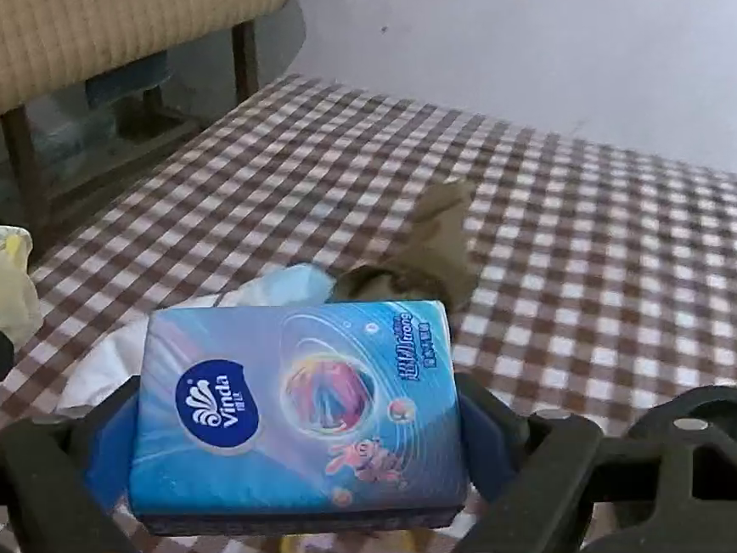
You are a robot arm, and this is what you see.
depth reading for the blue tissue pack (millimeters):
101
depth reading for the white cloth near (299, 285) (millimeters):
376
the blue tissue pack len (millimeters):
54
